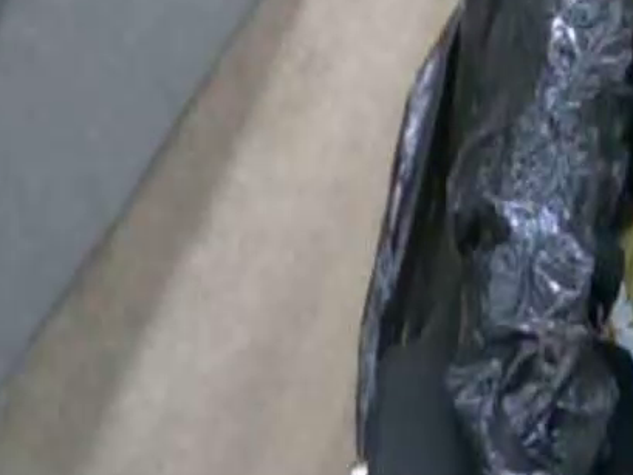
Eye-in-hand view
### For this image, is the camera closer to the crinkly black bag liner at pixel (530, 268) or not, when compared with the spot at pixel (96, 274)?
yes

